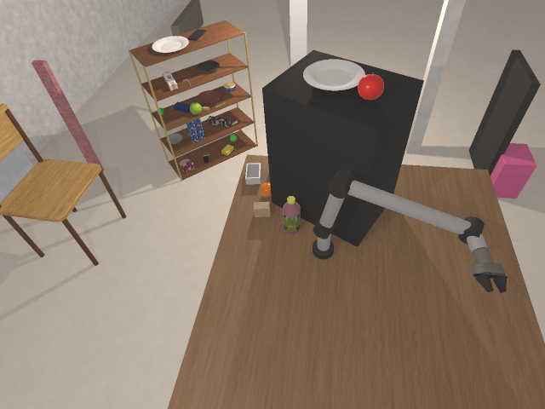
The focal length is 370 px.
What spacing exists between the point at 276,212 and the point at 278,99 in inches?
20.89

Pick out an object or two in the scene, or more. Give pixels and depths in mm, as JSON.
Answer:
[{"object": "box", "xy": [261, 209], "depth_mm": 1513}, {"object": "plate", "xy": [333, 74], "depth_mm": 1225}, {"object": "tray", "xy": [253, 173], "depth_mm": 1727}, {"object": "bottle", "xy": [291, 216], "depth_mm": 1399}]

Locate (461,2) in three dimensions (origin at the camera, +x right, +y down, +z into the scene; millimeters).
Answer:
(1019, -1088, 2007)

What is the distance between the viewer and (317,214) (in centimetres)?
144.8

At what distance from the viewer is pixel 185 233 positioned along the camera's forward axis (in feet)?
7.889

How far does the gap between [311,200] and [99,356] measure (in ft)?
4.555

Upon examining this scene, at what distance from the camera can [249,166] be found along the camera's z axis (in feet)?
5.679

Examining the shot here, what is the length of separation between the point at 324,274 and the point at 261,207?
1.241 feet

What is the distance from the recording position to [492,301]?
124.6 centimetres

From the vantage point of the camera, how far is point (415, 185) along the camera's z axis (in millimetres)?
1623

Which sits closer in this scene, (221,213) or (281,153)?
(281,153)

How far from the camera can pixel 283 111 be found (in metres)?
1.202

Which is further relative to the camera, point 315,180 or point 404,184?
point 404,184

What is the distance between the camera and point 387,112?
3.520 ft

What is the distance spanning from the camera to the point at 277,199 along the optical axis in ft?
5.116

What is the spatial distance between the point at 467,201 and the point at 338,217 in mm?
594

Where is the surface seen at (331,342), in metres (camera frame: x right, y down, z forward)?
(0.189, 0.438, 1.184)

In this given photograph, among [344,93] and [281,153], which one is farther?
[281,153]
